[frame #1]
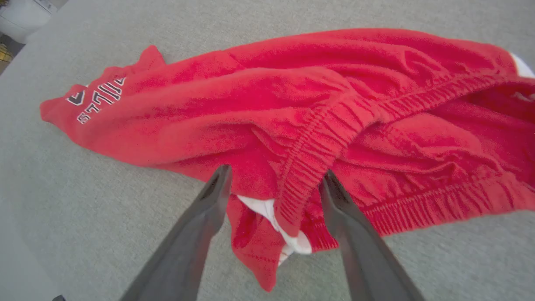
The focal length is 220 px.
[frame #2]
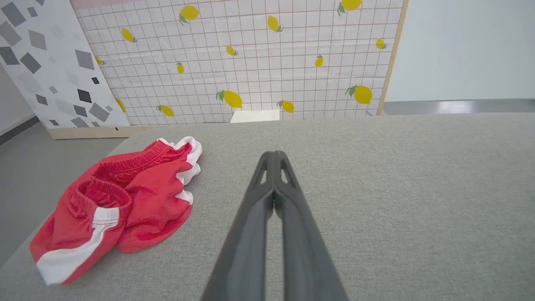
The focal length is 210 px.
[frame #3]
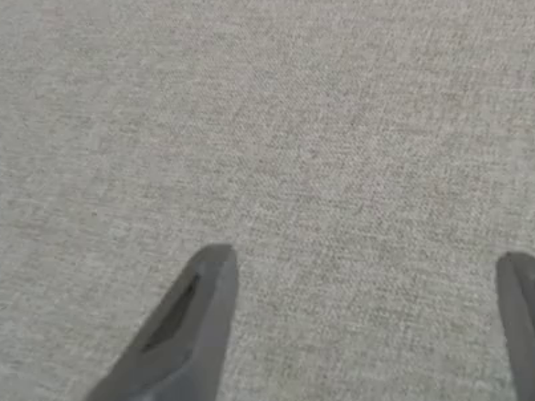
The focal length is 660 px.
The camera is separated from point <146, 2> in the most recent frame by 0.241 m.
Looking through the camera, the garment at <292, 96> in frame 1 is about 0.121 m away.
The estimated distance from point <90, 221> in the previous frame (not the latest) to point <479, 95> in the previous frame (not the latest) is 1.607 m.
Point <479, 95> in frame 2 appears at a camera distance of 1.041 m.
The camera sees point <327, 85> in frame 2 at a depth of 0.875 m.
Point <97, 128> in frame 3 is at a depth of 0.197 m.
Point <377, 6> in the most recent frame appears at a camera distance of 0.201 m.
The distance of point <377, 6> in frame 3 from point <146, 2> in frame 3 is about 0.087 m.
